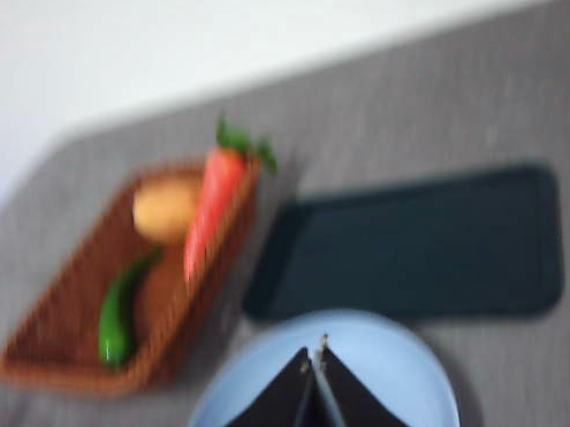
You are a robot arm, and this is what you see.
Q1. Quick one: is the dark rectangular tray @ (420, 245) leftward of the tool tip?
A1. no

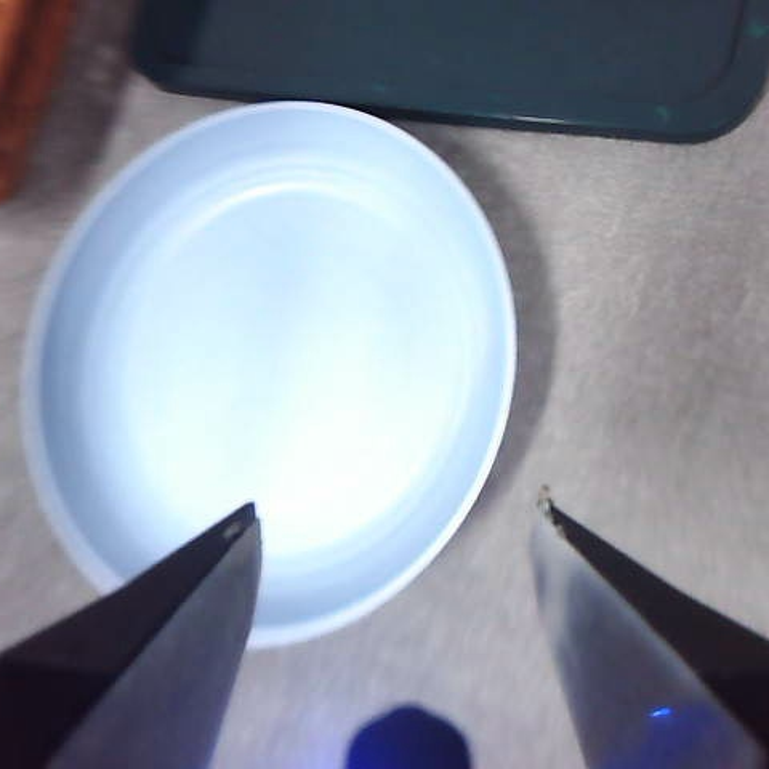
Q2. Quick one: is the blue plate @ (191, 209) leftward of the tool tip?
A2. yes

